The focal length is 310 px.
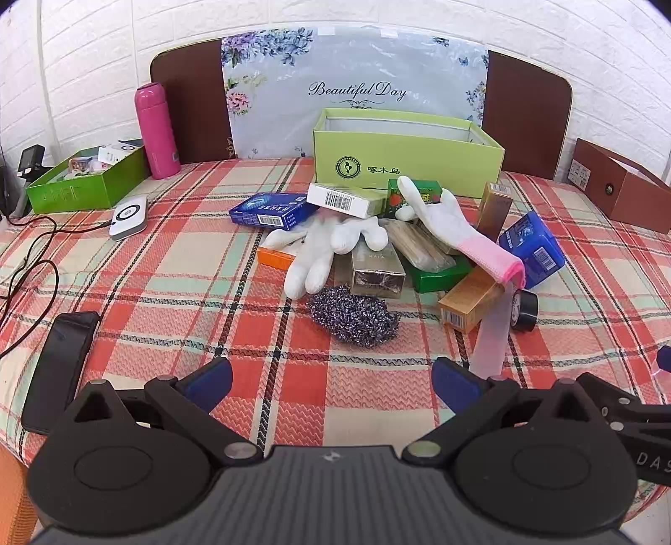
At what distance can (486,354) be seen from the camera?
0.229 meters

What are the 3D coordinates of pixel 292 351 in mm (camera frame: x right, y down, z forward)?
(-31, 53, 242)

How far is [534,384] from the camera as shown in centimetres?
21.0

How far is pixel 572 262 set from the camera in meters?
0.331

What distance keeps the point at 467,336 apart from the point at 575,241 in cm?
30.5

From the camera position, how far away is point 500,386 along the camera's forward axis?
0.274 feet

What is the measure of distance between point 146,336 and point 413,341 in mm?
238

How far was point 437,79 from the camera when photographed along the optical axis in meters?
0.441

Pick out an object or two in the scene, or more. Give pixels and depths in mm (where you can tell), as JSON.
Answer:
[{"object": "white charger", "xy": [128, 217], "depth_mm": 374}, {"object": "black phone", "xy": [61, 369]}, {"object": "blue carton", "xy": [268, 211], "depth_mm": 332}, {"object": "steel scourer", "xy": [354, 316], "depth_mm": 231}, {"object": "open light-green box", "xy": [409, 167], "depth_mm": 409}, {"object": "pink flask", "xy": [156, 130], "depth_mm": 464}]

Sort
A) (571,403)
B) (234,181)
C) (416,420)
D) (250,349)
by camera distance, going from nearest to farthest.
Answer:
1. (571,403)
2. (416,420)
3. (250,349)
4. (234,181)

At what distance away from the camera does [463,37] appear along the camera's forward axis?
0.395 m

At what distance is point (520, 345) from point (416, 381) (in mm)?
112

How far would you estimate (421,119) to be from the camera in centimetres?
48.8

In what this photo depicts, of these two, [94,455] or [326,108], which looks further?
[326,108]

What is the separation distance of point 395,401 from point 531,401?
143 mm

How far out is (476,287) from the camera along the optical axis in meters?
0.256

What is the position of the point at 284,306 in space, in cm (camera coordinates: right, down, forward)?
(-4.2, 2.0, 28.1)

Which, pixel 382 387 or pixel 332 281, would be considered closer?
pixel 382 387
